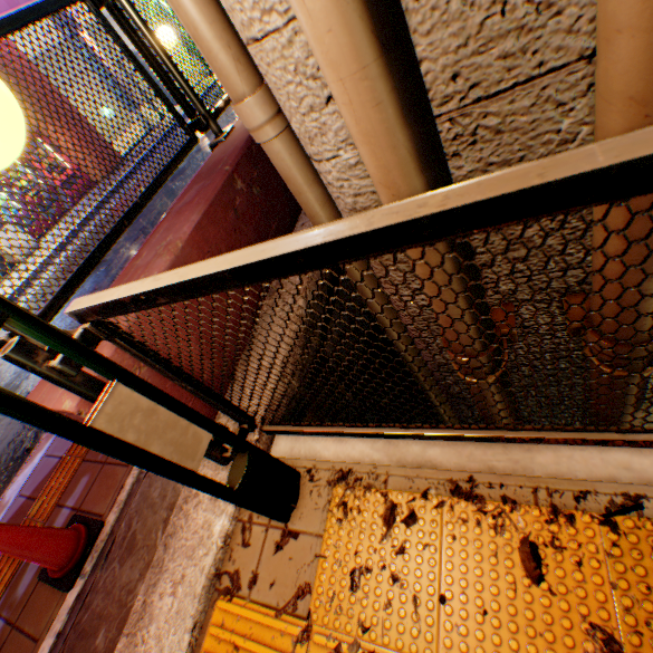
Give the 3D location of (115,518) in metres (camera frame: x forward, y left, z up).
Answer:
(2.51, 1.44, -1.31)

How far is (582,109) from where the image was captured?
39.6 inches

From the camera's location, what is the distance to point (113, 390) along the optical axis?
3.57ft

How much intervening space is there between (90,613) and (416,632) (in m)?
1.85

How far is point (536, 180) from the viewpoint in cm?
57

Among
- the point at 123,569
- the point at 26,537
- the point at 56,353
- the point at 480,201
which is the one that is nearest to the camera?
the point at 480,201

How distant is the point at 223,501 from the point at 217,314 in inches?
43.7

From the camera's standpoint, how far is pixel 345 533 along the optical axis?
1.52 metres

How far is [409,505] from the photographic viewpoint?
146 centimetres

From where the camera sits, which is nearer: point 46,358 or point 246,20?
point 246,20

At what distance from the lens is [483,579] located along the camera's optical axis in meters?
1.20

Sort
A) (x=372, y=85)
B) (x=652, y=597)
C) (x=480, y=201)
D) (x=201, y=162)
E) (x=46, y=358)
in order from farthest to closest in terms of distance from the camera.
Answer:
1. (x=201, y=162)
2. (x=46, y=358)
3. (x=652, y=597)
4. (x=372, y=85)
5. (x=480, y=201)

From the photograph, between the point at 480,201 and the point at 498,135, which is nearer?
the point at 480,201

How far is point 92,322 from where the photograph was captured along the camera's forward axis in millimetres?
1363

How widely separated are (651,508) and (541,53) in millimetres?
1393

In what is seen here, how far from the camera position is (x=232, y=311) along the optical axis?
2.47 meters

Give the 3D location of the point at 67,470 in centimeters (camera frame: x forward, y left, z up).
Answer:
(311, 218, -121)

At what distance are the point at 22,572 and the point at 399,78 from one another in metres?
3.76

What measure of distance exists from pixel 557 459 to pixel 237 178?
260 centimetres

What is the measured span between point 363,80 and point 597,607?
5.10ft

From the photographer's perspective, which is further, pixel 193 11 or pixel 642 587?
pixel 193 11

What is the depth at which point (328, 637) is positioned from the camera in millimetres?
1324

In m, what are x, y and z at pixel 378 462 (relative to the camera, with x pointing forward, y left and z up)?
(1.73, -0.26, -0.65)
